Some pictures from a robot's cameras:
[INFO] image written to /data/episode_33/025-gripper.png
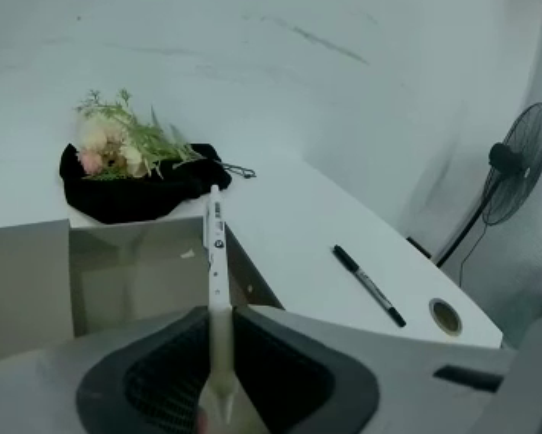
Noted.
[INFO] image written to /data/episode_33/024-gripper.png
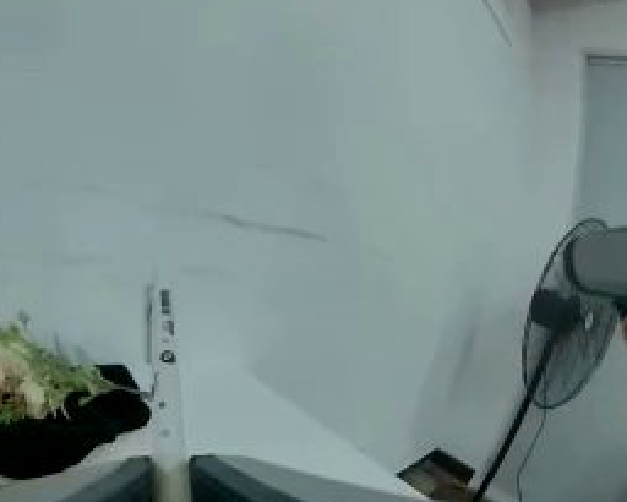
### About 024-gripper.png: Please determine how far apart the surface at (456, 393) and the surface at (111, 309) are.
208.0 cm

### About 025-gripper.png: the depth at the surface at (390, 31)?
54.5 cm

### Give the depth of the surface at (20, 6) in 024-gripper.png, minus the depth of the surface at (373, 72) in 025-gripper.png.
-27.7 cm

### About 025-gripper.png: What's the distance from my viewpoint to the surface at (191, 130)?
42.7 cm

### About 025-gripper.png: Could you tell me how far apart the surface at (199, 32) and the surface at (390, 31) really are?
57.6 cm

